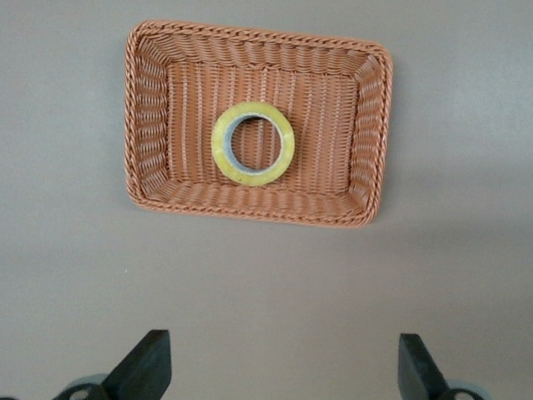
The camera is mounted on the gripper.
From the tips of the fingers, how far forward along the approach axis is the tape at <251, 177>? 37.7 centimeters.
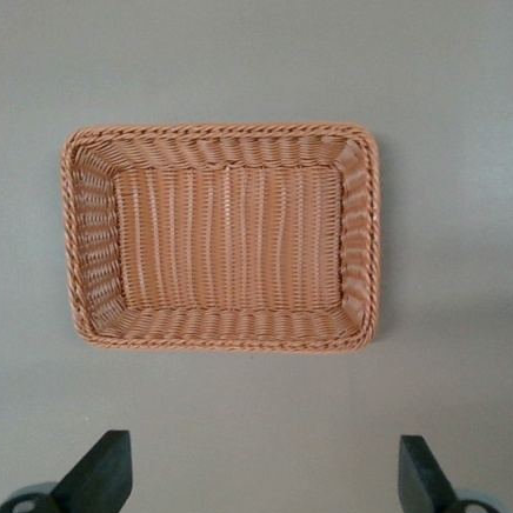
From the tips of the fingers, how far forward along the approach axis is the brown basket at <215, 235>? 39.6 centimeters.
